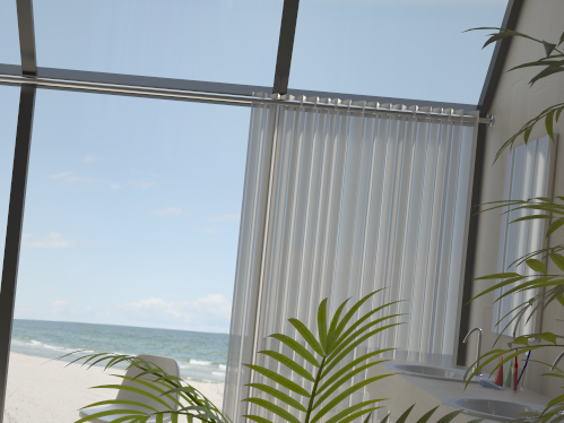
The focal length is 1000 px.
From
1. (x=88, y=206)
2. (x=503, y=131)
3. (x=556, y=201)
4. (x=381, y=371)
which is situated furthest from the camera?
(x=88, y=206)

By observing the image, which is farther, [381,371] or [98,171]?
[98,171]

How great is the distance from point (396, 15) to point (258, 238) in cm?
1097

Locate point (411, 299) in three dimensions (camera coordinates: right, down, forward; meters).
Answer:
(0.67, 0.46, 5.32)

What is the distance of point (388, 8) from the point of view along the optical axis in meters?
15.7

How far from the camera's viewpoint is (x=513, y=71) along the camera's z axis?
5103mm

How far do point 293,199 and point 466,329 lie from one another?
45.4 inches

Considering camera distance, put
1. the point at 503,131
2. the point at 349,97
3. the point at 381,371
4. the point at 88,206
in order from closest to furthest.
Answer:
the point at 381,371
the point at 503,131
the point at 349,97
the point at 88,206

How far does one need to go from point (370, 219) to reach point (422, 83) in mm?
10486

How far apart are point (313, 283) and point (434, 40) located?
10.9 meters

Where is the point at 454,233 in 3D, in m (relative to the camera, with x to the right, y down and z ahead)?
(0.90, 0.12, 5.41)

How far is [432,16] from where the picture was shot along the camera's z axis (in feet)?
51.2

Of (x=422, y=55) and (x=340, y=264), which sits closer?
(x=340, y=264)

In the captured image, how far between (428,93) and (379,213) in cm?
1049

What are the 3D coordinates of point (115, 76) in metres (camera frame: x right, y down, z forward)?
(-0.91, -0.74, 5.45)

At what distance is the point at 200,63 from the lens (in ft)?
51.9

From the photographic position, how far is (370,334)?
1570mm

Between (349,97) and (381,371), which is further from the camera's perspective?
(349,97)

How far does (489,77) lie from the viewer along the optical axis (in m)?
5.36

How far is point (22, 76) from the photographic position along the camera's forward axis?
5383 mm

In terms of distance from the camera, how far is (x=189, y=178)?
51.5ft

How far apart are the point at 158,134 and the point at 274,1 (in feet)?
9.01

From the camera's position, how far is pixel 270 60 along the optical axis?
15.8 meters
